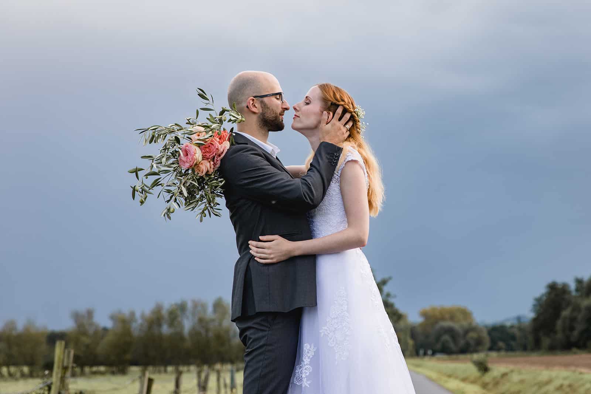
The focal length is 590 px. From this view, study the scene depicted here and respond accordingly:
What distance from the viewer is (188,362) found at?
103ft

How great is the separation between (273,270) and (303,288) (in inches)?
8.3

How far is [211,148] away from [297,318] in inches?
46.4

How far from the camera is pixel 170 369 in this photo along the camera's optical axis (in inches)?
1187

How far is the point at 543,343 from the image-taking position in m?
55.8

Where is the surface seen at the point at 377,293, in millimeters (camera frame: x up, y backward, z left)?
(-629, -3828, -532)

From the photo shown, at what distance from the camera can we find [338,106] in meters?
4.04

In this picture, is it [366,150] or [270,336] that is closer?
[270,336]

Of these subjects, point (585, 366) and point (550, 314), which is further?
point (550, 314)

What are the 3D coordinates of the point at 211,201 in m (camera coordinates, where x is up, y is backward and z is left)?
(-0.03, -3.75, 0.54)

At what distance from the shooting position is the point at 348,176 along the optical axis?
3.78m

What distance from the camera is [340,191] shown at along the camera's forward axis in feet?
12.6

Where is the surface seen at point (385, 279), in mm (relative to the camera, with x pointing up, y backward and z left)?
(-6845, -48688, -7441)

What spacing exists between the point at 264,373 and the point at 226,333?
104 feet

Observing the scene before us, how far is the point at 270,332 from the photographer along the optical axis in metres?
3.48

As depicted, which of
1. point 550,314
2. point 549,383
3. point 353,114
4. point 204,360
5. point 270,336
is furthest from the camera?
point 550,314

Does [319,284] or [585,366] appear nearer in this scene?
[319,284]

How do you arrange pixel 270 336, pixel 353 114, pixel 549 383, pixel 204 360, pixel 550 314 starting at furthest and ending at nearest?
1. pixel 550 314
2. pixel 204 360
3. pixel 549 383
4. pixel 353 114
5. pixel 270 336

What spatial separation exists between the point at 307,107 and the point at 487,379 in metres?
24.3

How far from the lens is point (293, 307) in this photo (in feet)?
11.5

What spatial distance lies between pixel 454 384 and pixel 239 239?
26.0 m

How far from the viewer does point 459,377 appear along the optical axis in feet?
109

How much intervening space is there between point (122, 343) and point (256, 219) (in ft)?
105
